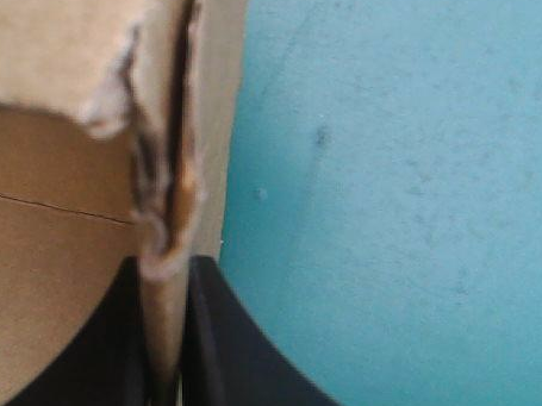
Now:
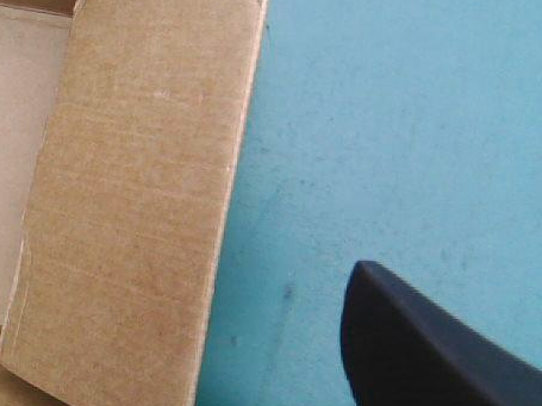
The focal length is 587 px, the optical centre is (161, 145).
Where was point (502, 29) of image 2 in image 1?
out of view
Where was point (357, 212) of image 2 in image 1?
[406, 37]
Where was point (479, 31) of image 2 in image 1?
out of view
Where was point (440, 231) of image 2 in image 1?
[507, 54]
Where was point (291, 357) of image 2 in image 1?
[324, 210]
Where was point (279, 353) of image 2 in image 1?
[310, 205]
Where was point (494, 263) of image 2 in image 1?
out of view
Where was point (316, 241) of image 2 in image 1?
[354, 75]
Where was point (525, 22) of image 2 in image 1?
out of view
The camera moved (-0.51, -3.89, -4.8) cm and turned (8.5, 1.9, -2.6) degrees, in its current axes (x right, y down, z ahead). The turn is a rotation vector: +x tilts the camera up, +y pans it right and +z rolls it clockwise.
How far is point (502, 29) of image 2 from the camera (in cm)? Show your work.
Same point in image 1: out of view, so can't triangulate
Depth ≈ 31.9 cm
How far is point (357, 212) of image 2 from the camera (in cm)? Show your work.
Same point in image 1: (406, 37)
Lens distortion: small
Without the rotation = (406, 37) rotated by (-8.5, -1.9, 2.6) degrees = (383, 136)
Shift in y = 136 − 212 = -76 px
Pixels from centre = 136 − 145 = -9 px
Depth = (focal length × move down − pixels from centre × move ahead) / shift = (587 × (-3.89) − (-9) × (-4.8)) / (-76) = (-2283.43 − 43.2) / (-76) = -2326.63 / (-76) = 30.6 cm
